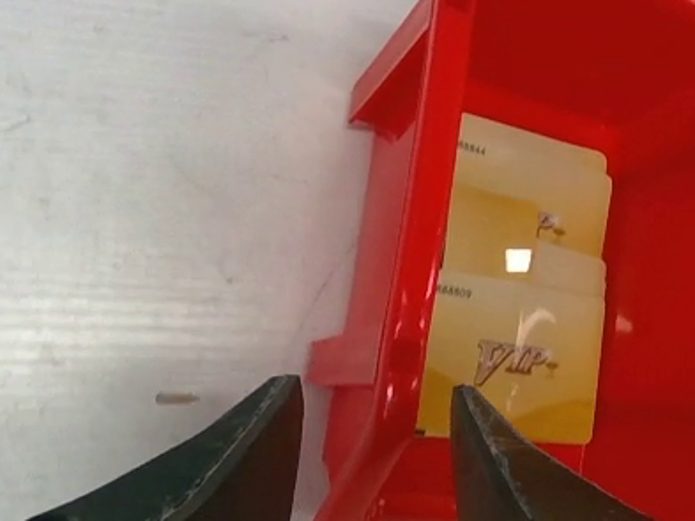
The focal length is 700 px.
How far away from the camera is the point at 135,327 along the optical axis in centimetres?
21.3

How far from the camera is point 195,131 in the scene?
0.229m

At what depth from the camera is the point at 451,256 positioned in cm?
23.4

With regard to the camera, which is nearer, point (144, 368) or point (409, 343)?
point (409, 343)

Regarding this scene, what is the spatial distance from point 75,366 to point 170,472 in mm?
127

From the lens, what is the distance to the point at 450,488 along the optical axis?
230mm

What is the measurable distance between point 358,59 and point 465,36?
86 mm

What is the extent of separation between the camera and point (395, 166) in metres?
0.221

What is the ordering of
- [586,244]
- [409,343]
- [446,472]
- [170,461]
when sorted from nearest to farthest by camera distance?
1. [170,461]
2. [409,343]
3. [446,472]
4. [586,244]

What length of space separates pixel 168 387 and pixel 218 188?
6.5 cm

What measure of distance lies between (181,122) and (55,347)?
0.079 meters

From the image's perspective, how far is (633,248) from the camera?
0.250m

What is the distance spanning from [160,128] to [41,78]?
0.036 meters

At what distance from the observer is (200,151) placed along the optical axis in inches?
8.99

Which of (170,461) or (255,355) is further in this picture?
(255,355)

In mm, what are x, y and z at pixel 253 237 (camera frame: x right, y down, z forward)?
(-30, -7, 228)

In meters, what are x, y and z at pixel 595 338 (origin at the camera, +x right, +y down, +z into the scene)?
(0.090, 0.028, 0.246)

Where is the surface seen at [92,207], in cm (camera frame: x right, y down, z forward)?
(-7.6, -1.6, 21.6)

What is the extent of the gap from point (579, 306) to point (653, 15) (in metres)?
0.099

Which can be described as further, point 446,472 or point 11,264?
point 446,472

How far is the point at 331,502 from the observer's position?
0.552 ft

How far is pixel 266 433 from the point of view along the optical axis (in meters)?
0.115

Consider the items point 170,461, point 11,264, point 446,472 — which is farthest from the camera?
point 446,472
